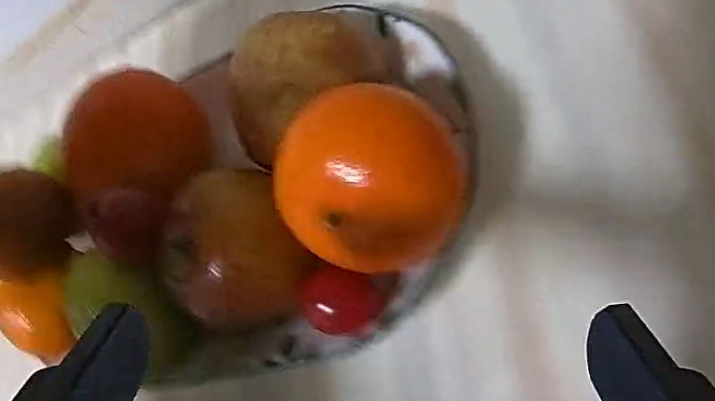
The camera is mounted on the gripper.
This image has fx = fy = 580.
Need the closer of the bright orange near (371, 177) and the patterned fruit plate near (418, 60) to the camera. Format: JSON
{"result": "bright orange"}

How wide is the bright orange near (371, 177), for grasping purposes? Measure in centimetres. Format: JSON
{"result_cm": 6.0}

